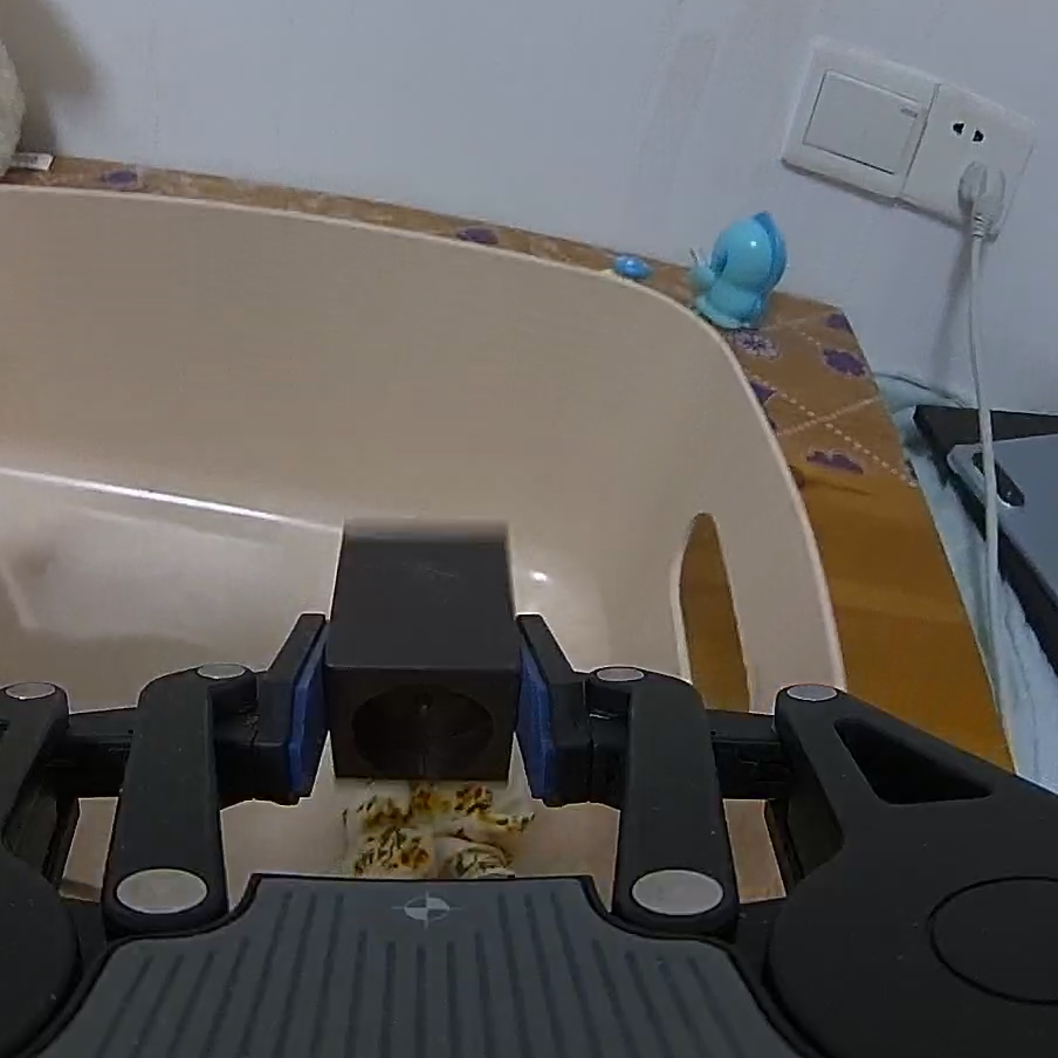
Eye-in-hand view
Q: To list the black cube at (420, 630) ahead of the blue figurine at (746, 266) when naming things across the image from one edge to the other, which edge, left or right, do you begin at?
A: Left
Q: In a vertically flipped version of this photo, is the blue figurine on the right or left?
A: Right
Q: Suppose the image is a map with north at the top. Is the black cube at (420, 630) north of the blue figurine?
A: No
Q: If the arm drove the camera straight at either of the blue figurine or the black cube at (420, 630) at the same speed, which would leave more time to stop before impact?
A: The blue figurine
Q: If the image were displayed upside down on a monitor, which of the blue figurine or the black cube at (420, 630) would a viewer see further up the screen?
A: The black cube
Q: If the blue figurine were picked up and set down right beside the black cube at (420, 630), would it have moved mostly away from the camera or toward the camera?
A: Toward the camera
